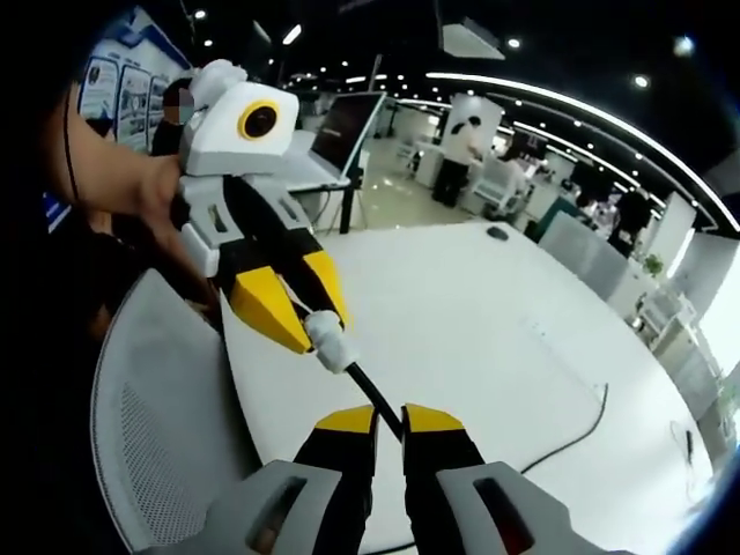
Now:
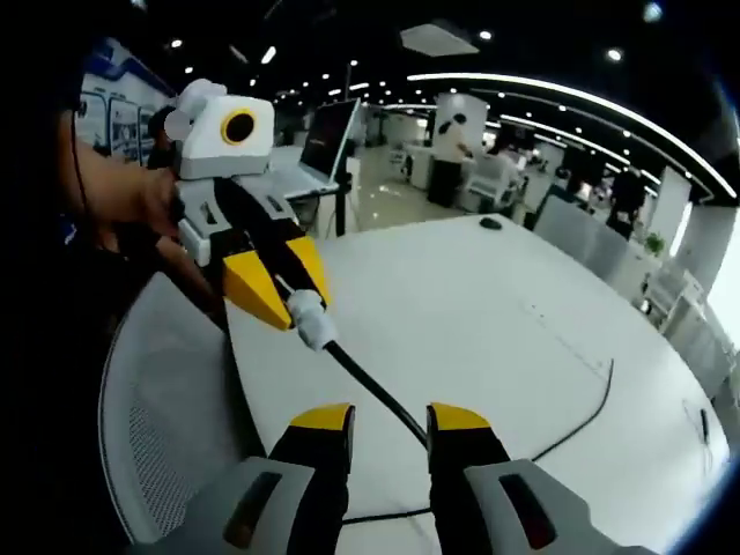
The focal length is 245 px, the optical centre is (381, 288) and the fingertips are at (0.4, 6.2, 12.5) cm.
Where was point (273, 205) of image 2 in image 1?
[287, 211]
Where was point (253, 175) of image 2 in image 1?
[267, 174]
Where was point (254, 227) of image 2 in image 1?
[267, 236]
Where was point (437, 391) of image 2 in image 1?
[426, 396]
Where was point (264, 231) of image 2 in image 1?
[278, 243]
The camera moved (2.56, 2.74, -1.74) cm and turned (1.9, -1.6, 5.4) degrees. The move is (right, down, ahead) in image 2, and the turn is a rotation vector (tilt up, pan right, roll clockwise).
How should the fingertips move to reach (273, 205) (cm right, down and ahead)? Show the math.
Same point in image 1: (287, 211)
Lens distortion: too large to triangulate
Estimated depth ≈ 15.6 cm
Right of the camera ≈ -7.7 cm
Down from the camera ≈ -5.9 cm
From the fingertips = (right, down, depth) - fingertips = (-7.7, -5.9, 15.6) - (0.4, 6.2, 12.5) = (-8.1, -12.1, 3.1) cm
Would closing now pinch that exact spot? no
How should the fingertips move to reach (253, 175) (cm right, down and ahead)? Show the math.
Same point in image 1: (267, 174)
Lens distortion: too large to triangulate
Estimated depth ≈ 16.3 cm
Right of the camera ≈ -10.3 cm
Down from the camera ≈ -9.1 cm
From the fingertips = (right, down, depth) - fingertips = (-10.3, -9.1, 16.3) - (0.4, 6.2, 12.5) = (-10.7, -15.3, 3.8) cm
Would closing now pinch that exact spot? no
